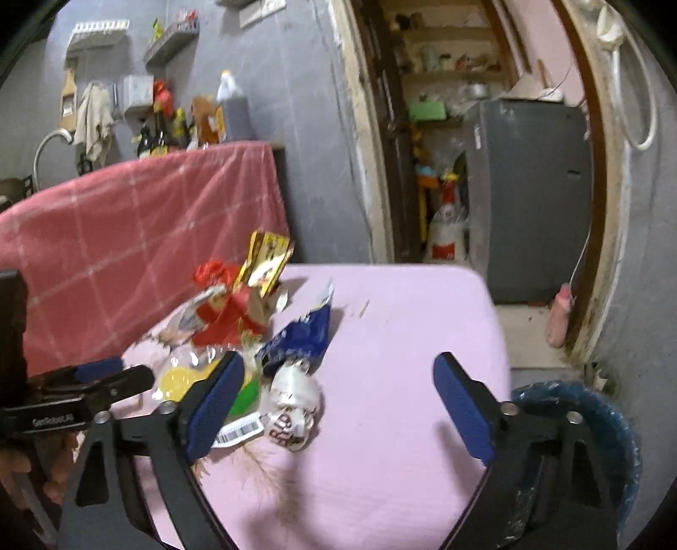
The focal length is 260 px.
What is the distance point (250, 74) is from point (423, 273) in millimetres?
742

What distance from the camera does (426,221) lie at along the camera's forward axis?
1494 millimetres

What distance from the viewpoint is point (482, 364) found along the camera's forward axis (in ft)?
0.588

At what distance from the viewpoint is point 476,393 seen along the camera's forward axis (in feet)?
0.240

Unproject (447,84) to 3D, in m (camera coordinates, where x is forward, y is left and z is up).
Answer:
(1.271, -0.757, 1.343)

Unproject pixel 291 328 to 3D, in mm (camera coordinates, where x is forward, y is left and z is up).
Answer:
(234, 41, -42)

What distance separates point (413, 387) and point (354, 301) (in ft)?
0.500

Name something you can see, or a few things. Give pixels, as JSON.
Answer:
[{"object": "blue bin", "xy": [593, 415]}]

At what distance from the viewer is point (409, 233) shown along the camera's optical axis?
141.8 cm

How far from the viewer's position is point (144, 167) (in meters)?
0.300

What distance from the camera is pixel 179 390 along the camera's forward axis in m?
0.171

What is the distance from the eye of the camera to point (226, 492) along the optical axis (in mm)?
117

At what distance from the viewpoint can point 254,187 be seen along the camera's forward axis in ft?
1.795

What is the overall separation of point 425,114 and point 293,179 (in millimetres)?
1204

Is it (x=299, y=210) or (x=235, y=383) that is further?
(x=299, y=210)

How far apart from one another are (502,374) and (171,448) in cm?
21.1

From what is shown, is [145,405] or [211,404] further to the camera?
[145,405]

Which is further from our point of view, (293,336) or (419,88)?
(419,88)
